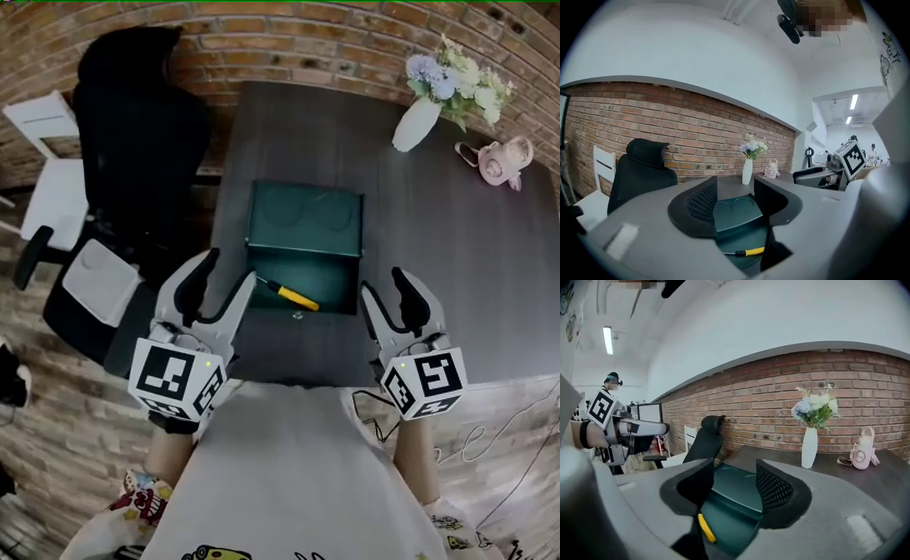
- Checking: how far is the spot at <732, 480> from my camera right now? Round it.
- 12 in.
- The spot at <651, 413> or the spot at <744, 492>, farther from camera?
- The spot at <651, 413>.
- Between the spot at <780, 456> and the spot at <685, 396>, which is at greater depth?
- The spot at <685, 396>.
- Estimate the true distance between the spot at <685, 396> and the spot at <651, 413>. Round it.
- 25 in.
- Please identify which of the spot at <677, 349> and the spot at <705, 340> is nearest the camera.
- The spot at <705, 340>.
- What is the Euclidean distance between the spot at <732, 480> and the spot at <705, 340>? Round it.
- 44 in.
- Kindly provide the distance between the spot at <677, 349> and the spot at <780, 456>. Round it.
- 70 in.
